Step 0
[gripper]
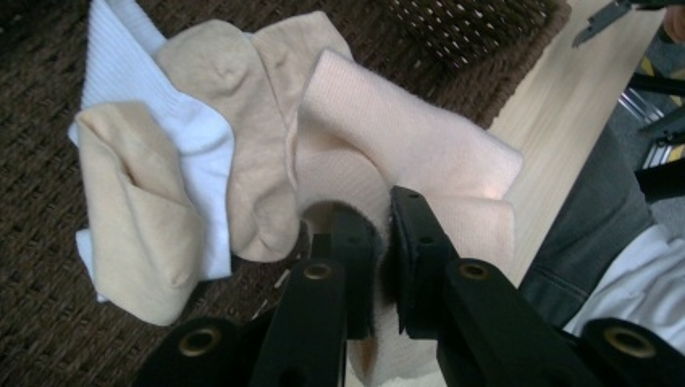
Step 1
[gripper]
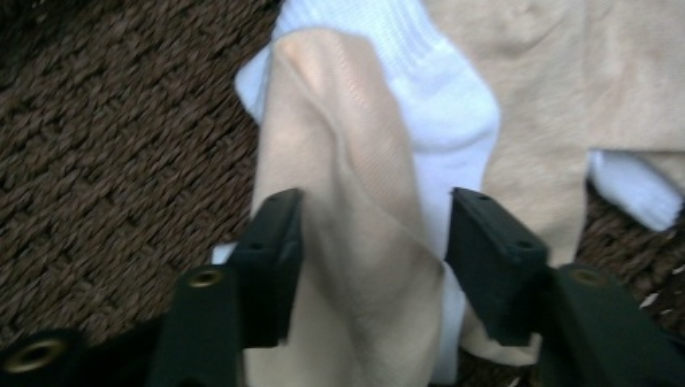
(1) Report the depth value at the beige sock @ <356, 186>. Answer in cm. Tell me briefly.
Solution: The beige sock @ <356, 186> sits about 8.5 cm away.
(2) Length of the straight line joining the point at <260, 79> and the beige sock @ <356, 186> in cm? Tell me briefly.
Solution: I'd say 6.2 cm.
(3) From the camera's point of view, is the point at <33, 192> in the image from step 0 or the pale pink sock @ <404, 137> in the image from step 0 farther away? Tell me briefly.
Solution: The point at <33, 192> in the image from step 0 is more distant.
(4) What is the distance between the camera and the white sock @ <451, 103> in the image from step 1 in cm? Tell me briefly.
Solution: Estimated at 12.7 cm.
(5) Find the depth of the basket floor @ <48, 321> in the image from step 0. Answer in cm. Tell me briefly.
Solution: Roughly 21.9 cm.
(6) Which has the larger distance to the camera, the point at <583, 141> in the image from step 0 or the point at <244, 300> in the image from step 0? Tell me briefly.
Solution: The more distant is the point at <583, 141> in the image from step 0.
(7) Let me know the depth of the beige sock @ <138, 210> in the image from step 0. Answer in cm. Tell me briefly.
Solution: 18.4 cm, roughly.
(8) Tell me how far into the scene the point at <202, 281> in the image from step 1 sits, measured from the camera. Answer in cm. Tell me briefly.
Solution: The depth is 6.5 cm.
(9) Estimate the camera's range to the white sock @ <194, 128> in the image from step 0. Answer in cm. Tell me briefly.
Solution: I'd say 23.0 cm.
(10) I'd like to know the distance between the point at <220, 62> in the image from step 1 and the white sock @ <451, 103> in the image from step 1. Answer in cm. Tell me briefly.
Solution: Approximately 9.2 cm.
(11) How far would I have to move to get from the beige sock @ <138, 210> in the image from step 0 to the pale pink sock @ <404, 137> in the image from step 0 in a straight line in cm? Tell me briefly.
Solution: Approximately 14.7 cm.
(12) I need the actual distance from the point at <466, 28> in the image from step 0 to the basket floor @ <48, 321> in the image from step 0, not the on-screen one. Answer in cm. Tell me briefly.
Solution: Somewhere around 33.8 cm.
